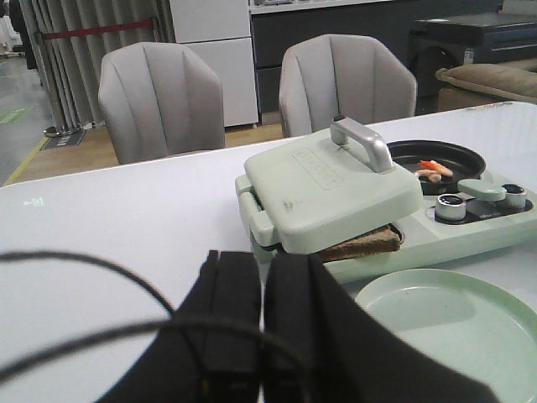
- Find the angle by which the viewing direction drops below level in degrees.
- 28 deg
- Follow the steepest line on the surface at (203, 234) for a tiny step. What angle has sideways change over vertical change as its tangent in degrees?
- 90 deg
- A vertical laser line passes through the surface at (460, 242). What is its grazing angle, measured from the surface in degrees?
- 4 deg
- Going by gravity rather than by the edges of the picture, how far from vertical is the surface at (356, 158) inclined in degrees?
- 77 deg
